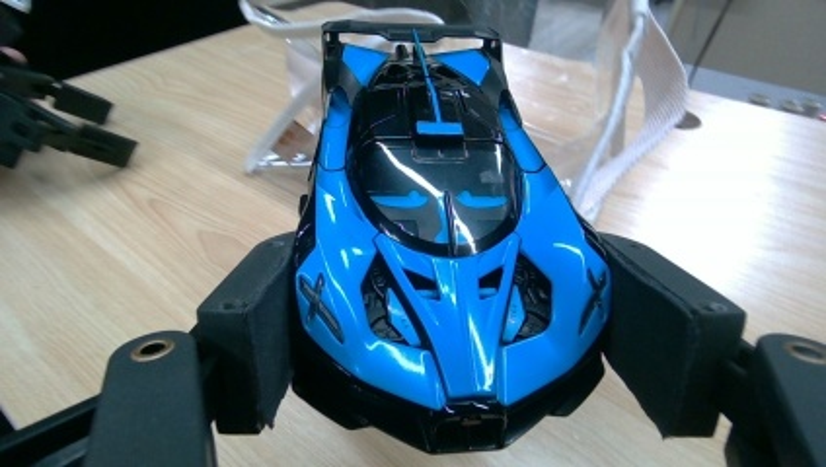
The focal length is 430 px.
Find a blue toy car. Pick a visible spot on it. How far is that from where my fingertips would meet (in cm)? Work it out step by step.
Where the fingertips would meet: pixel (445, 257), depth ≈ 11.2 cm
Blue toy car: pixel (454, 283), depth ≈ 7.7 cm
Ahead = object depth - fingertip depth = 7.7 - 11.2 = -3.5 cm
Right of the fingertips ≈ -0.1 cm
Down from the fingertips ≈ 0.3 cm
Distance = √(ahead² + right² + down²) = √((-3.5)² + (-0.1)² + 0.3²) = 3.5 cm
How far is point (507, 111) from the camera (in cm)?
10.5
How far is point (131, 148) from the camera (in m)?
0.333
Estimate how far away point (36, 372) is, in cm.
21.3
